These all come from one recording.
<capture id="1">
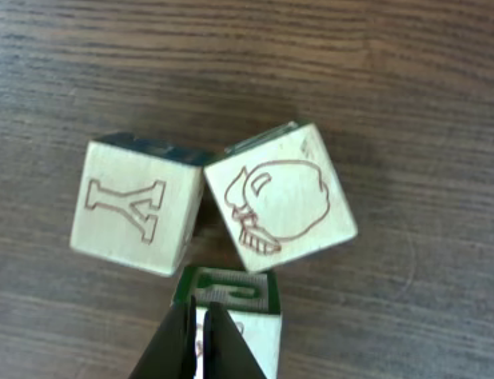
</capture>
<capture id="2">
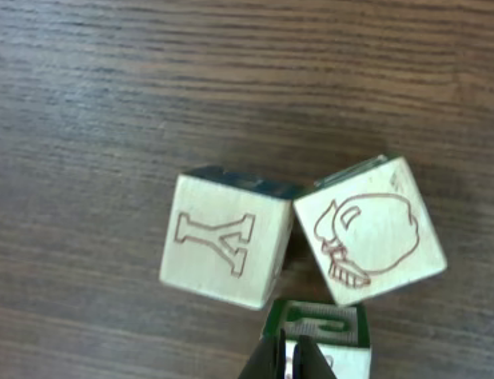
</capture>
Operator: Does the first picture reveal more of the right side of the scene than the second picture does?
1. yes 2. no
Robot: 1. yes
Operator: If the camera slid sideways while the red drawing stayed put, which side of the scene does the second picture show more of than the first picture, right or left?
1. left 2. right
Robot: 1. left
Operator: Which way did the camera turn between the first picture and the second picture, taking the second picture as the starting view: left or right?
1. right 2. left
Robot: 1. right
